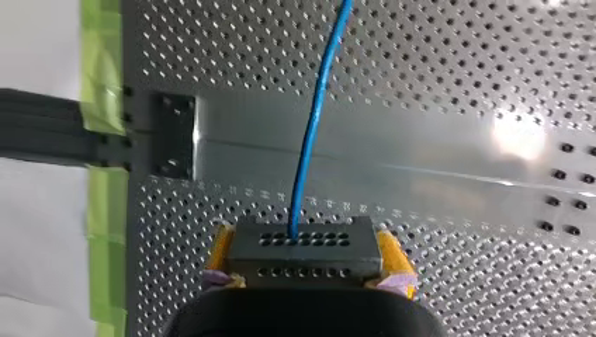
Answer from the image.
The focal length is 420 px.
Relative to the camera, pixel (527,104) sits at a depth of 45.8 cm.
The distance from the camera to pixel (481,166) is 47.7 cm.
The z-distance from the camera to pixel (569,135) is 46.0 cm.
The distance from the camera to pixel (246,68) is 48.2 cm.
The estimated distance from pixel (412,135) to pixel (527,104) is 12.4 cm.
